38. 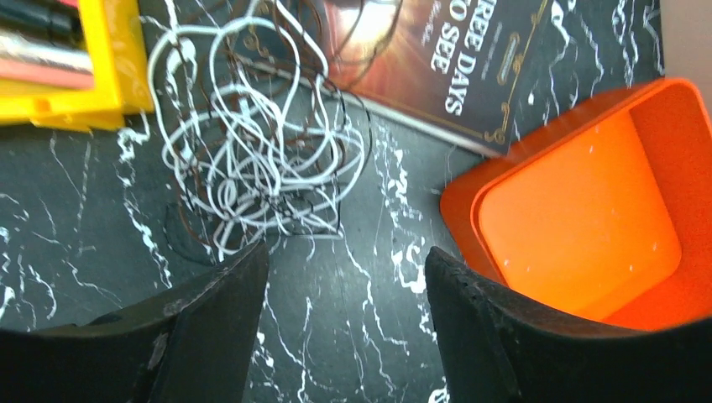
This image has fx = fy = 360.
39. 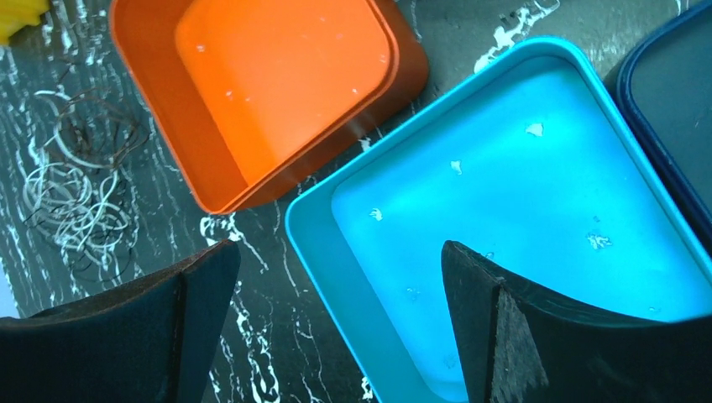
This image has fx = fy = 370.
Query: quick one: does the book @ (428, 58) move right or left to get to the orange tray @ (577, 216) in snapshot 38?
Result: right
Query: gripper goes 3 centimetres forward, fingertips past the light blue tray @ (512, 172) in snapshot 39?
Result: no
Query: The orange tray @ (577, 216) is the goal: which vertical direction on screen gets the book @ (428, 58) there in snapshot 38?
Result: down
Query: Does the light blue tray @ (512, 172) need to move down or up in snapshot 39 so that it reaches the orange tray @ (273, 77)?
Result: up
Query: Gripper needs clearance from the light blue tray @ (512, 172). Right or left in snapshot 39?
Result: left
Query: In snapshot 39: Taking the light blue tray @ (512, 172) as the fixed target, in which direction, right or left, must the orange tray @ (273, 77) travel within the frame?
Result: right
